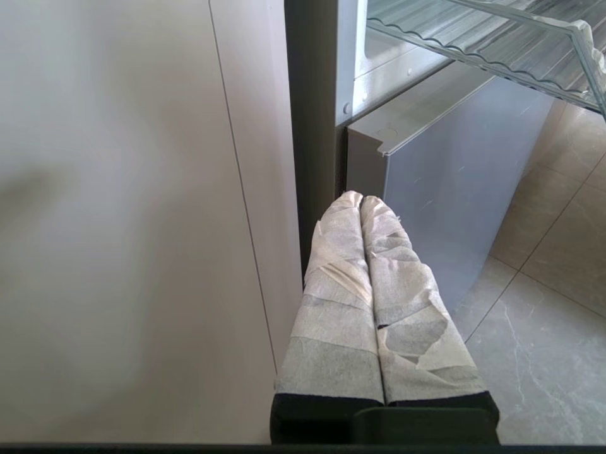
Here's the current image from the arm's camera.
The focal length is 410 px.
(1) Pick the farther one: the point at 529,243 or the point at 322,79. Tell me briefly.
Solution: The point at 529,243 lies farther out.
(2) At what distance from the camera does the point at 123,75 appear in inches? Tell me briefly.
Solution: Roughly 10.3 in.
(3) Of the point at 87,273 and the point at 10,162, is the latter farther from the camera? Return a boolean.
Solution: False
(4) Which of the two, the point at 290,64 or the point at 475,230, is further from the camera? Tell me briefly.
Solution: The farther one is the point at 475,230.
(5) Can you measure the point at 529,243 to the point at 475,230 in inches? Tell me briefly.
Solution: Somewhere around 26.0 in.
